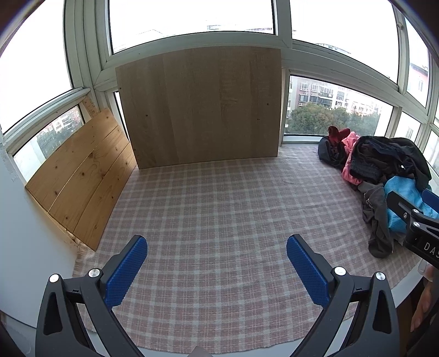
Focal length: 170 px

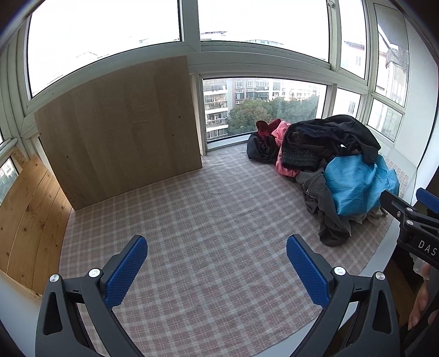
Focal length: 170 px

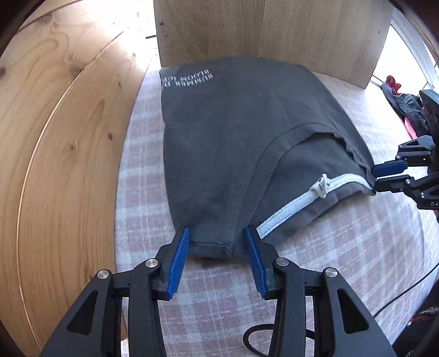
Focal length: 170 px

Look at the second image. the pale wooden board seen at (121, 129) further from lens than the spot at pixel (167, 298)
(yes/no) Yes
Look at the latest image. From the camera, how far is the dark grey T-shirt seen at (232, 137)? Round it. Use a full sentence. The depth of the dark grey T-shirt seen at (232, 137) is 14cm.
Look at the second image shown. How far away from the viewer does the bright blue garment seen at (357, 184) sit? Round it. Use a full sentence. The bright blue garment seen at (357, 184) sits 33cm from the camera.
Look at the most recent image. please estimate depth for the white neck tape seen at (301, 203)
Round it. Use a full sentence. The white neck tape seen at (301, 203) appears at a camera distance of 12cm.
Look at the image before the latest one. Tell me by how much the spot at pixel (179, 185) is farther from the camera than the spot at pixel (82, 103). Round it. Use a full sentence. The range offset of the spot at pixel (179, 185) beyond the spot at pixel (82, 103) is 23cm.
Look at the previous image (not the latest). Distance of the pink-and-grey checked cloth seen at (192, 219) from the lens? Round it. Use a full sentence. The depth of the pink-and-grey checked cloth seen at (192, 219) is 46cm.
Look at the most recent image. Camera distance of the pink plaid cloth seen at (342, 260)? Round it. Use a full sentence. The range from the camera to the pink plaid cloth seen at (342, 260) is 11cm.
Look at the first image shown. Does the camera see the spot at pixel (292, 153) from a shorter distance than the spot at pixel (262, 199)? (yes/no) No
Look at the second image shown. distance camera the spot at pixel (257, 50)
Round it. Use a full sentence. Along the camera's viewing axis, the spot at pixel (257, 50) is 51cm out.
